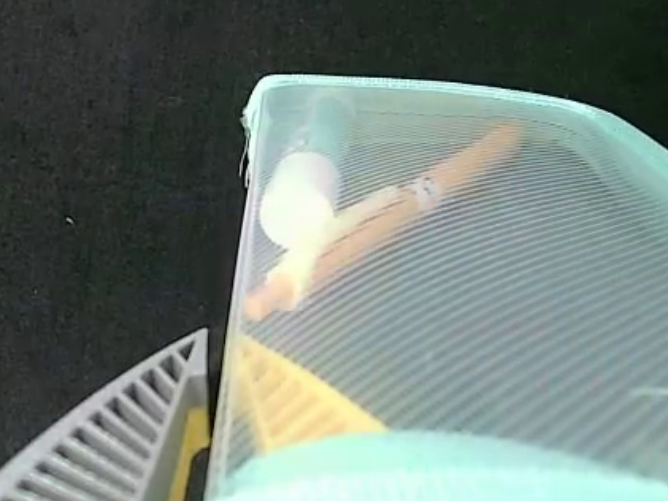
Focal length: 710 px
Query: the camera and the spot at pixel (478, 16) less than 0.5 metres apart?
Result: Yes
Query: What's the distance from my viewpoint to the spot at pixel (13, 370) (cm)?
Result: Its depth is about 24.9 centimetres.
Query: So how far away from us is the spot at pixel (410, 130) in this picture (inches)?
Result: It's 8.2 inches away.
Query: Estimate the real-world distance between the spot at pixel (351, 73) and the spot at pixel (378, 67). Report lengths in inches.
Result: Estimated: 0.4 inches.
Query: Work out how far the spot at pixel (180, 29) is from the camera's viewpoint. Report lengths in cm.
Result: 25.4 centimetres, roughly.
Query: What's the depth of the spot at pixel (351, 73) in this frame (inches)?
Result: I'd estimate 9.9 inches.
